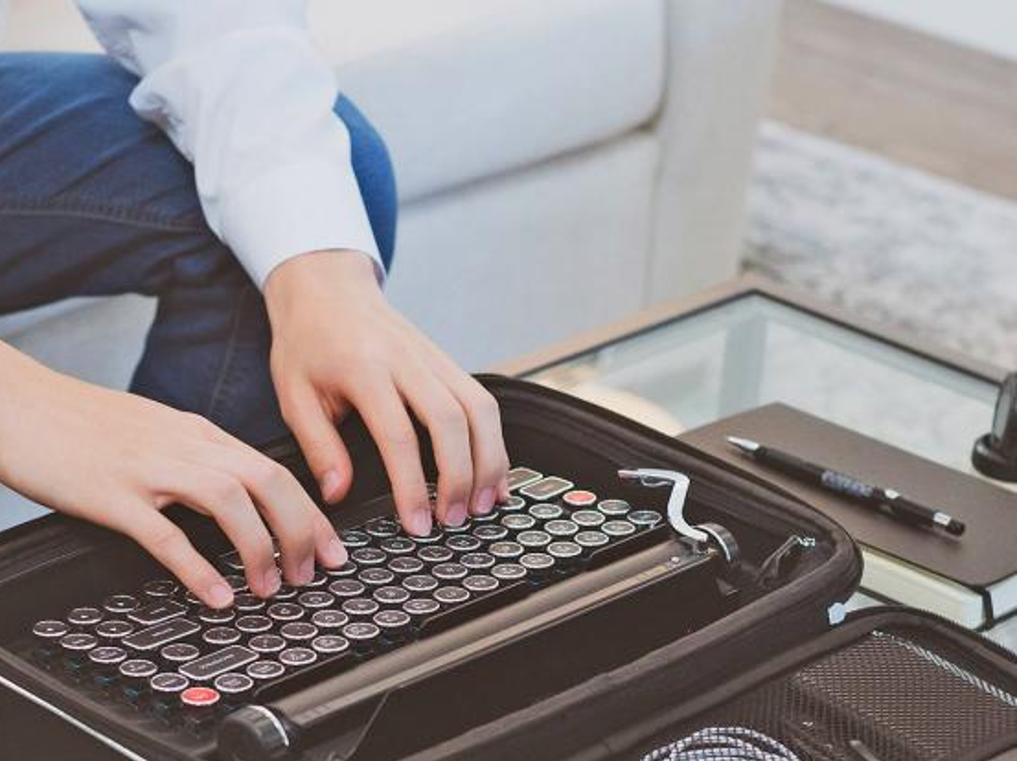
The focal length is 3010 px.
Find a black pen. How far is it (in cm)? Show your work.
Pixel: (852, 488)
Endpoints: (727, 438), (962, 530)
Size in the image = √((962 − 727)² + (530 − 438)²) = 252 px
Physical size ≈ 13.6 cm
Distance from the camera = focal length × physical size ÷ size in the image = 3010 × 13.6 ÷ 252 = 162.4 cm
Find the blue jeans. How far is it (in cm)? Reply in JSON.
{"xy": [94, 219], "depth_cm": 175.3}
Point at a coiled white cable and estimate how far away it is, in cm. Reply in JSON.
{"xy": [723, 752], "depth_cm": 124.7}
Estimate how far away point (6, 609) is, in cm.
136.5
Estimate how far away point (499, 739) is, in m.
1.24
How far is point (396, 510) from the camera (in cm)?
144.8
